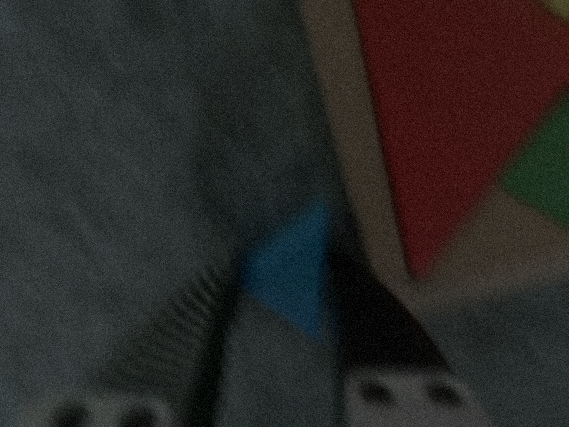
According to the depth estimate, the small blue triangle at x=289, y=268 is 11.4 centimetres from the camera.
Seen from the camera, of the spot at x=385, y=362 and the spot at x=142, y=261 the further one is the spot at x=142, y=261.
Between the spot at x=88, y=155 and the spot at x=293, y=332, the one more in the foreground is the spot at x=88, y=155.
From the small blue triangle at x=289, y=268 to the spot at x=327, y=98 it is 4.8 centimetres.
